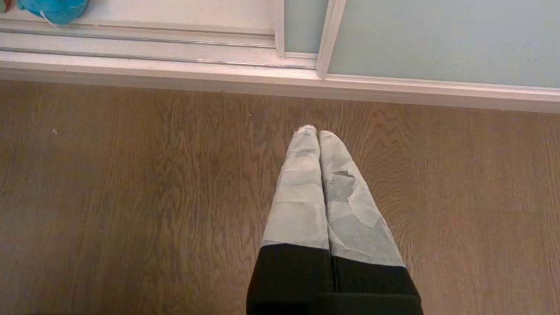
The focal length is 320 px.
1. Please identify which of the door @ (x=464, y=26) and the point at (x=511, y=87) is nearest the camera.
Going with the door @ (x=464, y=26).
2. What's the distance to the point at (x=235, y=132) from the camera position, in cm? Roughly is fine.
Depth: 70 cm.
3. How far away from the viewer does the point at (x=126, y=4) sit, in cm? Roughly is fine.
It's roughly 66 cm from the lens.
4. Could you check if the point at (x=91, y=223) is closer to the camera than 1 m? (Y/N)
Y
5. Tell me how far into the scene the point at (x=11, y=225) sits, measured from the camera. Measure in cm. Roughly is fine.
Its depth is about 64 cm.
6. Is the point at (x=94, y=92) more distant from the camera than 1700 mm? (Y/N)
N
